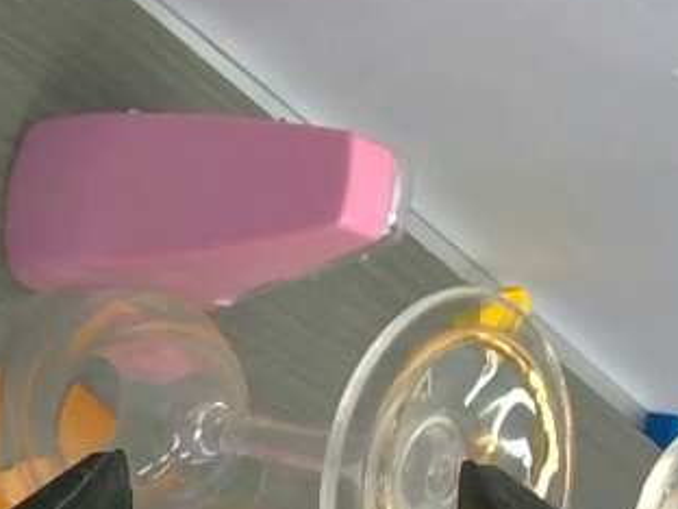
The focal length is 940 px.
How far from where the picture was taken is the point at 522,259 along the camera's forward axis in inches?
28.90

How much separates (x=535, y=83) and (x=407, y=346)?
395mm

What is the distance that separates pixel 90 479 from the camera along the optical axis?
0.123 metres

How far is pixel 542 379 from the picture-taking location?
0.628 feet

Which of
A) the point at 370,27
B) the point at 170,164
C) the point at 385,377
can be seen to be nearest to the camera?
the point at 385,377

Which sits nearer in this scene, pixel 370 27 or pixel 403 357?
pixel 403 357

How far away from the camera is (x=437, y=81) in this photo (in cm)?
55.3

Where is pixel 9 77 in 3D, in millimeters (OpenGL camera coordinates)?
(-165, 88, -474)

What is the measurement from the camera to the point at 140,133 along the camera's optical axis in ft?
1.395

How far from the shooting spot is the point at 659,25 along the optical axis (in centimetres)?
46.1

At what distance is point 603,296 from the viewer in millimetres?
750

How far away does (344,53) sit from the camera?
0.556 metres

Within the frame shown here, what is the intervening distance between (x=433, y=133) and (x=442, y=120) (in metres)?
0.017

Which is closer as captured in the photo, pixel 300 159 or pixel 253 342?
pixel 300 159

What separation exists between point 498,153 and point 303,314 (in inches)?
6.31

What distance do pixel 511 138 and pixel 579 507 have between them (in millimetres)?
416

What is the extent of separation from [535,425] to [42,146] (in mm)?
340

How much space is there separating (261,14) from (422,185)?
7.32 inches

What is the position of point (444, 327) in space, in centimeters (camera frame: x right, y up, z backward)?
(1.9, -1.3, -17.0)

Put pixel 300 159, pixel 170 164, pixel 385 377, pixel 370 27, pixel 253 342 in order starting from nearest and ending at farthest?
pixel 385 377 < pixel 300 159 < pixel 170 164 < pixel 370 27 < pixel 253 342

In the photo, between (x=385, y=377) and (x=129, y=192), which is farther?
(x=129, y=192)

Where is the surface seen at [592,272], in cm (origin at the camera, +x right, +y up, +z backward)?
(19.0, -1.5, -71.8)

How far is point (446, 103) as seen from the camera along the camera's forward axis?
0.571m
